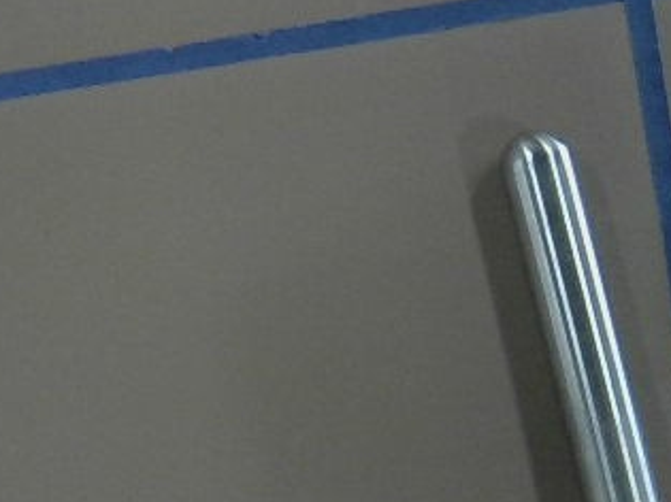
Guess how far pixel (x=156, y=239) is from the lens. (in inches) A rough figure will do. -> 13 inches
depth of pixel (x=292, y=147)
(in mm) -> 345 millimetres
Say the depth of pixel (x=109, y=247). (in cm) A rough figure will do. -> 34 centimetres
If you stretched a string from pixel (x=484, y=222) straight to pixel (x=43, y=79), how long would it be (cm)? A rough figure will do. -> 16 centimetres
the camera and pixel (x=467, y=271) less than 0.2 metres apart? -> No
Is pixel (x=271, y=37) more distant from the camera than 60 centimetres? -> No
